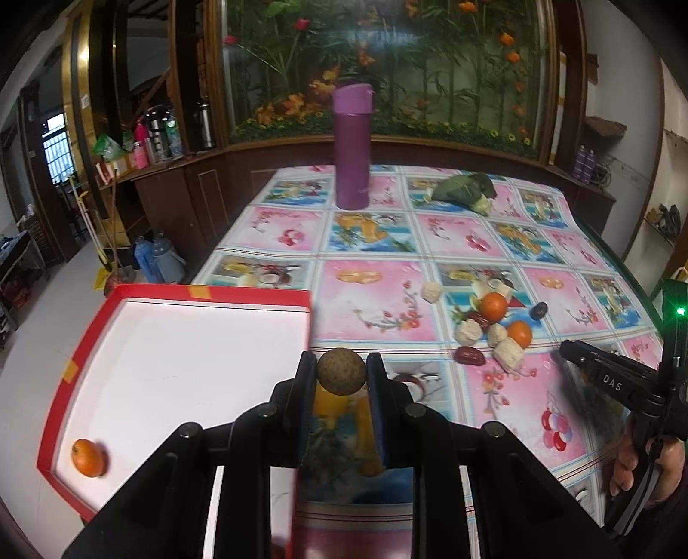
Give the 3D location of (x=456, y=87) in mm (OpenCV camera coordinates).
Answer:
(583, -1027, 951)

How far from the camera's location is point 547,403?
177 millimetres

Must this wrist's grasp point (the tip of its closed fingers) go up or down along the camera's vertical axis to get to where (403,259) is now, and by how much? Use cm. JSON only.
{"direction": "up", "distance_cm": 7.5}

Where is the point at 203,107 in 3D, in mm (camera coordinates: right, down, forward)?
(-769, -1018, 1064)

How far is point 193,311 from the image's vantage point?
0.848 ft

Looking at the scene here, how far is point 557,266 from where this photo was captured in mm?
330

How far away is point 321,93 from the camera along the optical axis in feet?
3.293

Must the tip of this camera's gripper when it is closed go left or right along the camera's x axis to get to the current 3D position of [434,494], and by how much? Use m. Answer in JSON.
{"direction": "right", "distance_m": 0.021}

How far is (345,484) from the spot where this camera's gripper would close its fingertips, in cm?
10.3

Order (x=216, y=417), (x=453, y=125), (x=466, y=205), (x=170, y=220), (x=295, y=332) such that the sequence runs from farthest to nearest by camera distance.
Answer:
(x=170, y=220) → (x=453, y=125) → (x=466, y=205) → (x=295, y=332) → (x=216, y=417)

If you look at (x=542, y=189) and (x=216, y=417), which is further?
(x=542, y=189)

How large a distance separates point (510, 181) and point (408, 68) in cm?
91.0

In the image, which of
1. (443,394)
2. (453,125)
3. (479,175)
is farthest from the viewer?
(453,125)

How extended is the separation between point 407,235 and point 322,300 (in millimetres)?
182

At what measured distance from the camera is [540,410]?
17.3 centimetres

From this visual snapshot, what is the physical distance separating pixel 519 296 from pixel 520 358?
0.396 ft

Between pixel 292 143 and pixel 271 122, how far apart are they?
185 millimetres

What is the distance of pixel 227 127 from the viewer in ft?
3.676

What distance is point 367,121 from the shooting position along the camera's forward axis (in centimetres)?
35.4

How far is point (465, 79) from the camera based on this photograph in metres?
0.909

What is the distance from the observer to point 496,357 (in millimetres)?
216

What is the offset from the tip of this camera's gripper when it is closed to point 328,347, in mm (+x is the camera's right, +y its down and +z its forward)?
(-12, 18, 112)

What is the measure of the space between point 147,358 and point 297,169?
549mm

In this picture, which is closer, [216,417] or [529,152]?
[216,417]

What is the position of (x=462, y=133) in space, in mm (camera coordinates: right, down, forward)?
(622, -808, 1086)

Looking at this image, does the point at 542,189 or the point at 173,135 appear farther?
the point at 173,135

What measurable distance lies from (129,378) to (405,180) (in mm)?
583
